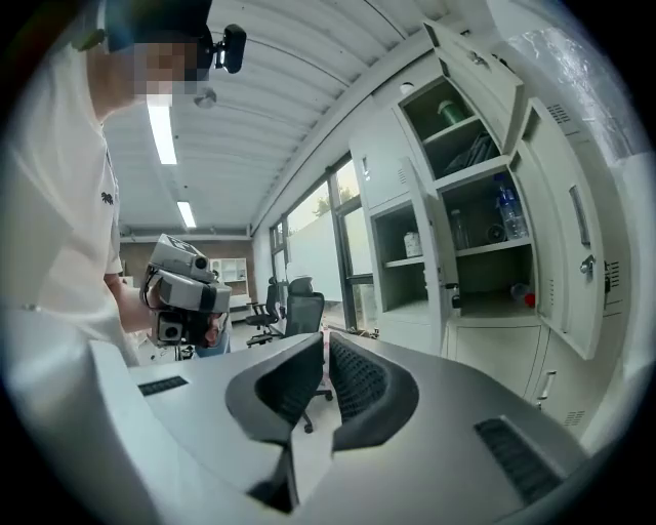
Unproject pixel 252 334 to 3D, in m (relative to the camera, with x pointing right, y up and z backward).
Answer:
(-1.724, -1.738, -3.192)

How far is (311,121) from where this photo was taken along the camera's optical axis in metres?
1.47

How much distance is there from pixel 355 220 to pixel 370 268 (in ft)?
1.88

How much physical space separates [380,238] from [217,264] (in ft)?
15.34

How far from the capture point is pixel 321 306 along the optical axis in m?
1.24

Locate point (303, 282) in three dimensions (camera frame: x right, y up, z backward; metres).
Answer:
(-0.210, -0.205, -1.391)

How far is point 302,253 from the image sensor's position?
279.1 cm

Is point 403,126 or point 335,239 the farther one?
point 335,239

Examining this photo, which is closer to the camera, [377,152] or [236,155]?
[377,152]

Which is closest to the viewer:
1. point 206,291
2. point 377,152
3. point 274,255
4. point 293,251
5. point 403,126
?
point 206,291

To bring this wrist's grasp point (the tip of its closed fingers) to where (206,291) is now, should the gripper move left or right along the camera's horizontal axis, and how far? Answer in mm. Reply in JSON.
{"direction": "left", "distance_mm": 108}

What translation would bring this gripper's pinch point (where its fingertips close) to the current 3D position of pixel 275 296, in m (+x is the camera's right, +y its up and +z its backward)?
(-1.019, -0.679, -2.835)

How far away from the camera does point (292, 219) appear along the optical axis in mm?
3178

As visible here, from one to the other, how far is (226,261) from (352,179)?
4.11 metres

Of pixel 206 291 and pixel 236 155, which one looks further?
pixel 236 155

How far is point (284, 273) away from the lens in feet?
11.60

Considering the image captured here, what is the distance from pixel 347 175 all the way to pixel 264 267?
10.237ft

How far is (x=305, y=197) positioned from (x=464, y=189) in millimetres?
2554

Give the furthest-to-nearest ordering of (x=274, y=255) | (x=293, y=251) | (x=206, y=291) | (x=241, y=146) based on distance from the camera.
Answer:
(x=274, y=255), (x=293, y=251), (x=241, y=146), (x=206, y=291)

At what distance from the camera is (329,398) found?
1134 millimetres

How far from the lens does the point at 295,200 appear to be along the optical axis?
2888mm

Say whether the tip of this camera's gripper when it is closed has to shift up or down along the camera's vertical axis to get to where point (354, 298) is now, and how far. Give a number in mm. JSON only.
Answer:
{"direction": "down", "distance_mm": 422}

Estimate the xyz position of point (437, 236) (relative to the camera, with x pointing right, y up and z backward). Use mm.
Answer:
(361, 77, -442)

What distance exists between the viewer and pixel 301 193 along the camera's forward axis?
104.45 inches

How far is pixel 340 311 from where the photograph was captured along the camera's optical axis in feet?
6.67

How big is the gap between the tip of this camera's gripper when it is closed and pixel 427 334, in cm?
56.4

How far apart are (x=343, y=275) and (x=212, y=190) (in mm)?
2837
